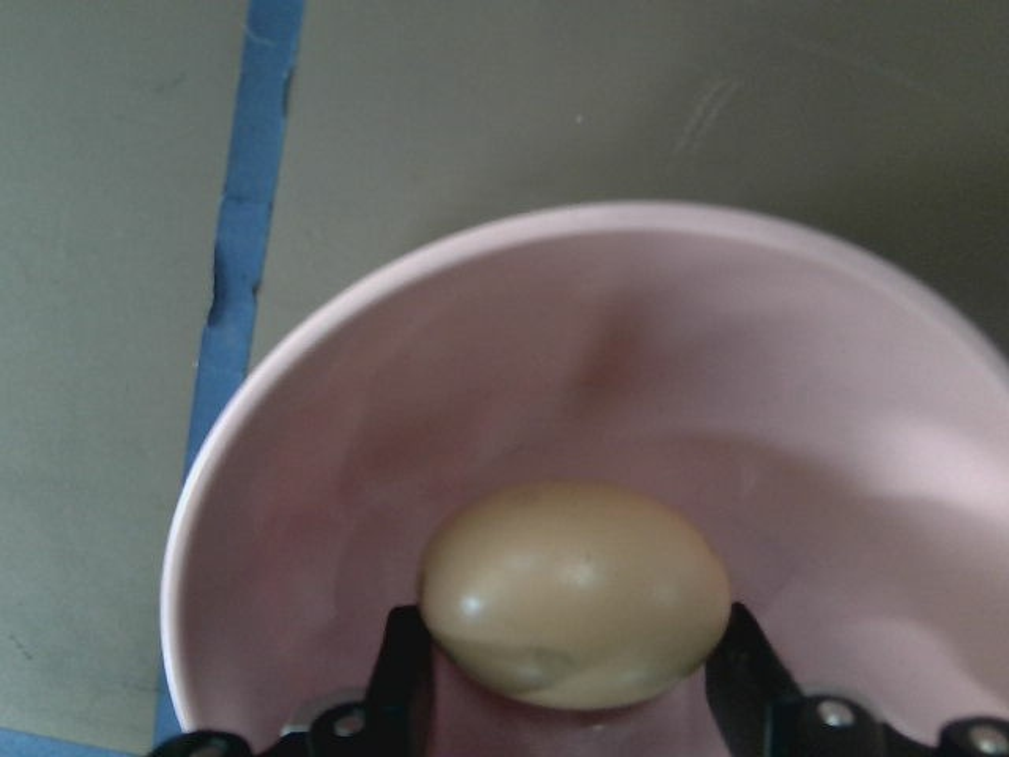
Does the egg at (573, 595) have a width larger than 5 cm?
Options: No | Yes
No
